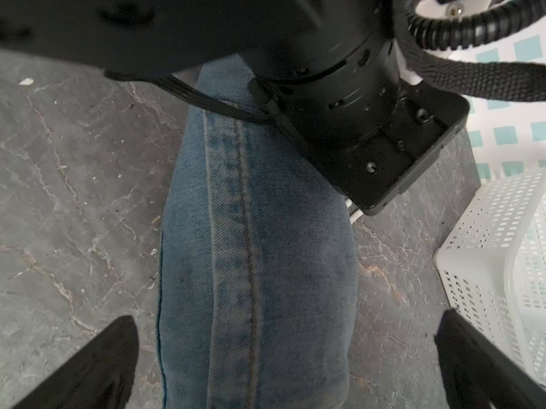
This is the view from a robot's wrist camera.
**Question:** The long pants at (255, 254) within 3 inches of the fingers' ends?
**Answer:** Yes

